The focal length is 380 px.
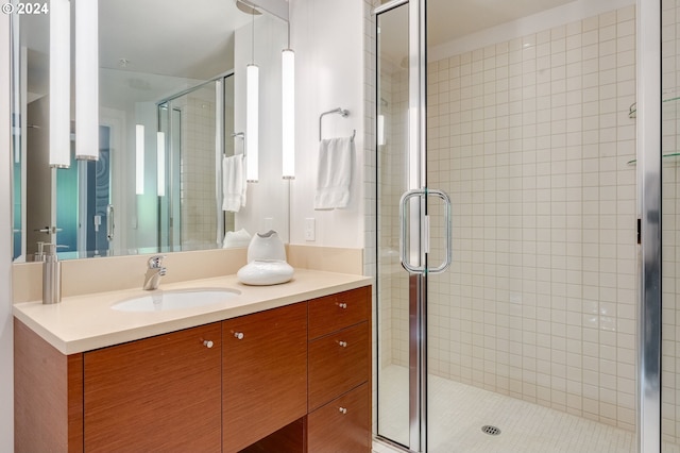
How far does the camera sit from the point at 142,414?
39.8 inches

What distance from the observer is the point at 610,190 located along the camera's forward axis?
6.89 ft

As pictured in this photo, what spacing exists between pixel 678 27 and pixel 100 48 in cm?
210

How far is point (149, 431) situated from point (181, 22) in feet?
5.58

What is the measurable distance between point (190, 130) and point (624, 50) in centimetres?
229

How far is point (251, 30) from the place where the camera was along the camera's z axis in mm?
2045

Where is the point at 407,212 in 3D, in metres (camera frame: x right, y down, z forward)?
(0.33, -0.07, 1.85)

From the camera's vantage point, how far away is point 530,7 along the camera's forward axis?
2.27 metres

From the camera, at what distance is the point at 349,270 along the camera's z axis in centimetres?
192

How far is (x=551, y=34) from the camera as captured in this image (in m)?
2.28

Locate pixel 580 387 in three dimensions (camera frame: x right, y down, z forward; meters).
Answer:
(1.40, 0.94, 2.21)

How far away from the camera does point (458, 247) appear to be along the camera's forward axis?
2572mm

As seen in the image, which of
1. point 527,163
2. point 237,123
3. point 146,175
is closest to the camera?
point 146,175

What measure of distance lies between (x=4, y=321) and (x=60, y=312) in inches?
10.3

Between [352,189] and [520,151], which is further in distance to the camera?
[520,151]

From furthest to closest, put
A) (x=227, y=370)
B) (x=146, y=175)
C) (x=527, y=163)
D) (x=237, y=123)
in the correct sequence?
(x=527, y=163), (x=237, y=123), (x=146, y=175), (x=227, y=370)

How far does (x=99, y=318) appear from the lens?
3.57ft

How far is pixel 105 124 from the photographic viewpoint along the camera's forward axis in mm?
1483

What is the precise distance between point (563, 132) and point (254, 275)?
1968 millimetres

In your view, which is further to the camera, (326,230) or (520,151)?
(520,151)

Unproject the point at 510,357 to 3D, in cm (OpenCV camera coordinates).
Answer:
(110, 85, 245)

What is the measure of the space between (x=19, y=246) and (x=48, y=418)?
630 millimetres

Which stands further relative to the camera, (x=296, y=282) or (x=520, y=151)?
(x=520, y=151)
